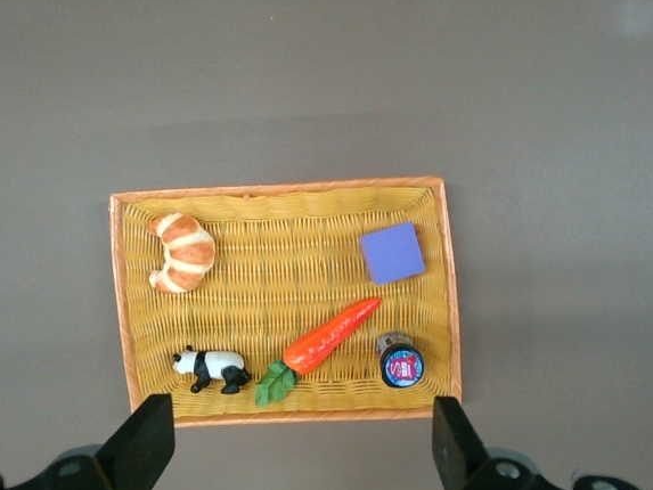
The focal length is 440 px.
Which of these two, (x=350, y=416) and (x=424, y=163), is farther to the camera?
(x=424, y=163)

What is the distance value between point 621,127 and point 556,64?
0.118m

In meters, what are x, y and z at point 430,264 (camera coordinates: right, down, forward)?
(0.127, 0.024, 0.538)

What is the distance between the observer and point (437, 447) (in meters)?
0.142

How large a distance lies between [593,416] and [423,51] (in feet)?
1.746

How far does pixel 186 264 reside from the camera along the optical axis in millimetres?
533

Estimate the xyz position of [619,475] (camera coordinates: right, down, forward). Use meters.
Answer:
(0.393, 0.310, 0.576)

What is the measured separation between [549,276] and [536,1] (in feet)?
1.171

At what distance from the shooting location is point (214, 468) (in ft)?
1.922

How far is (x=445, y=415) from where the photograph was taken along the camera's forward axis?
5.24 inches

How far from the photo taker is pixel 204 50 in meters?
0.580

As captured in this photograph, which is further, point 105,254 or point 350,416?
point 105,254

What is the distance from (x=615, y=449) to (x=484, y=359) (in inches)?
8.50

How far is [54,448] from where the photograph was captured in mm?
589

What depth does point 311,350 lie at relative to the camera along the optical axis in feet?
1.776

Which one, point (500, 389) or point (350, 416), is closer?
point (350, 416)

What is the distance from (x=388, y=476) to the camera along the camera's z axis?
0.582 meters

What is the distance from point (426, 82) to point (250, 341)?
40.8 centimetres

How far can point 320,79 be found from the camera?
57.8 centimetres

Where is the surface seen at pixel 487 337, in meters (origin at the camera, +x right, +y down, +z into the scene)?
(0.213, 0.123, 0.578)

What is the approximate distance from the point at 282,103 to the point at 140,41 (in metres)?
0.202
